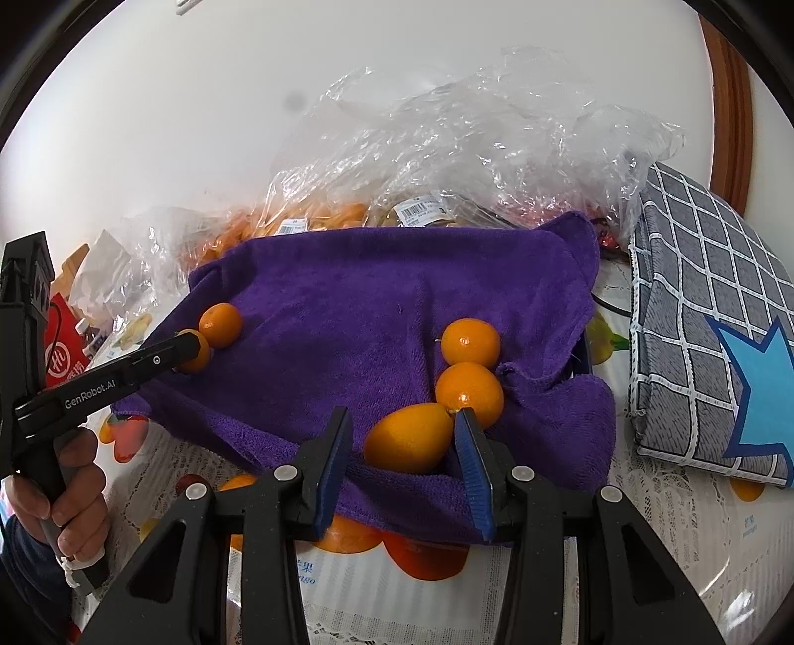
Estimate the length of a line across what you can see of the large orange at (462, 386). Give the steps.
Actual size ≈ 3.4 cm
Edge pixels: (440, 375), (503, 408)
Size in the image = √((503 - 440)² + (408 - 375)²) = 71 px
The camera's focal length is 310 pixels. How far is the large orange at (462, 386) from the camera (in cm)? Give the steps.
Depth = focal length · actual size / size in the image = 310 · 3.4 / 71 = 14.8 cm
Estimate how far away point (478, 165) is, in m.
0.274
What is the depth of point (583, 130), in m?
0.173
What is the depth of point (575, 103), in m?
0.160
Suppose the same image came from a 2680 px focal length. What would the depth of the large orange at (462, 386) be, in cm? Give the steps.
Depth = focal length · actual size / size in the image = 2680 · 3.4 / 71 = 128.3 cm
